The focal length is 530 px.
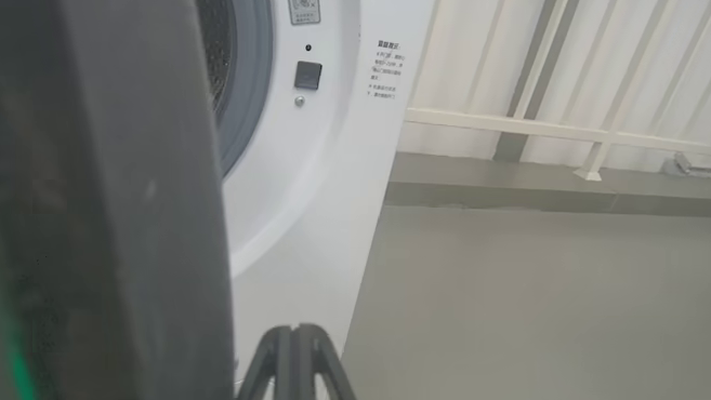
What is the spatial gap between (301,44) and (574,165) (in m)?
1.550

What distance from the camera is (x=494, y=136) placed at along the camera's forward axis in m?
1.760

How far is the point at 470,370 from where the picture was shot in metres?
0.880

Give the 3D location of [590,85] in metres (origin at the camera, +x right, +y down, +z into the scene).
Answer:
(0.642, -0.311, 1.559)

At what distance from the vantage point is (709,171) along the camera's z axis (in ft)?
6.014

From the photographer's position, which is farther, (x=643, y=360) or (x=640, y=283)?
(x=640, y=283)

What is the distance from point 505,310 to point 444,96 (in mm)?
701

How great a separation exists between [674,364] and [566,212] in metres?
0.706

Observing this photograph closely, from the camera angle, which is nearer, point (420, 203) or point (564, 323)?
point (564, 323)

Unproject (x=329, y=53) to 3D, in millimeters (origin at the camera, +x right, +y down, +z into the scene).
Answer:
(-23, -121, 455)

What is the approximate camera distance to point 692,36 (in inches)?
59.56

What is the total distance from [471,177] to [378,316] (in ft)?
2.478

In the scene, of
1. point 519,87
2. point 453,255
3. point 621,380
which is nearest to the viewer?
point 621,380

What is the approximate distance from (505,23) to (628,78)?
0.360 m

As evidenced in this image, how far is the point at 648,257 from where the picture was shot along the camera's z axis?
1494mm

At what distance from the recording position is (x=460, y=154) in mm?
1756

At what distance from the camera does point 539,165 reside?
181.5cm

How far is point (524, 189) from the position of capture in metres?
1.613

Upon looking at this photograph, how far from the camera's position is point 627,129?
5.311ft

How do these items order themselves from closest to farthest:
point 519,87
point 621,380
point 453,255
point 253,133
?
point 253,133 → point 621,380 → point 453,255 → point 519,87

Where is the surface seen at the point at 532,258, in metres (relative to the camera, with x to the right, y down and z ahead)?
(0.423, 0.146, 1.323)

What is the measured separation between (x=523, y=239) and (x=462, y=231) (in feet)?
0.551

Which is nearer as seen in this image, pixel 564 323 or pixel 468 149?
pixel 564 323
